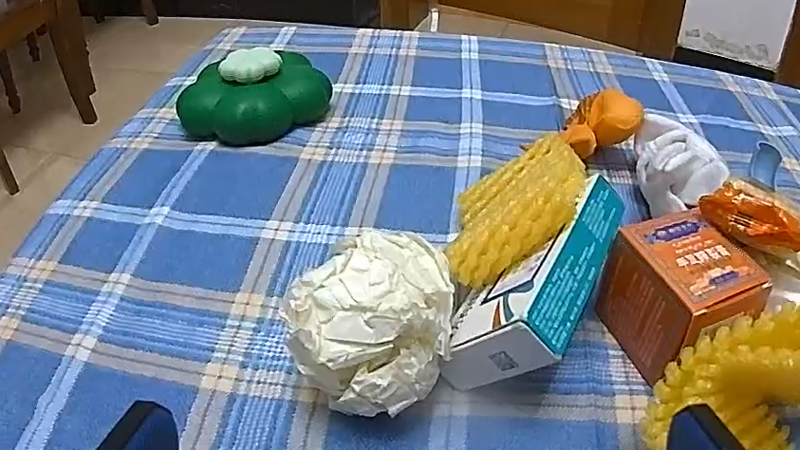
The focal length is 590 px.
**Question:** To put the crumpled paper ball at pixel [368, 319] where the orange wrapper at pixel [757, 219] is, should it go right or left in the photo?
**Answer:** right

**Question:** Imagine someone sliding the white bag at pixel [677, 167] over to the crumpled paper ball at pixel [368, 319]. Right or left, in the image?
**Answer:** left

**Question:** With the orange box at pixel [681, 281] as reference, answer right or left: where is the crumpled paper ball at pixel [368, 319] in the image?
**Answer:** left

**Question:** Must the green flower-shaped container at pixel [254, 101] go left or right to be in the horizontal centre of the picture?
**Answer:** right

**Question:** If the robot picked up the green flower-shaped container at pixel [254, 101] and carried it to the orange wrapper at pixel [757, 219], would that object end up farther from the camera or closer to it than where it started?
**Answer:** closer

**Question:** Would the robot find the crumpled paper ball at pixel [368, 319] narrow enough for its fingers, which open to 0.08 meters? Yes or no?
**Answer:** yes

